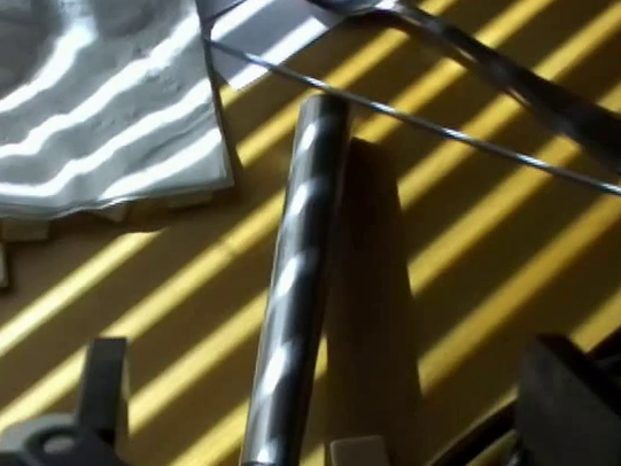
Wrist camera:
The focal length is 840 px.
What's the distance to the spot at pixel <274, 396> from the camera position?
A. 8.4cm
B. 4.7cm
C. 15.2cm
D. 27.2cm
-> D
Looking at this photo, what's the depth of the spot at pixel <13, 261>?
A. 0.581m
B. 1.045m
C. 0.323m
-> C
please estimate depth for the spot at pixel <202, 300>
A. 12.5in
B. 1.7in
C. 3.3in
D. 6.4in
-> A
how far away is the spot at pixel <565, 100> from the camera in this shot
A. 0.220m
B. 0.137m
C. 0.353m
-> C
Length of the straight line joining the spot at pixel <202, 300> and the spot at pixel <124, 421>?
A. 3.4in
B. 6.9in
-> B
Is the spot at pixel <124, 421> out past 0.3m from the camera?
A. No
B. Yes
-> A
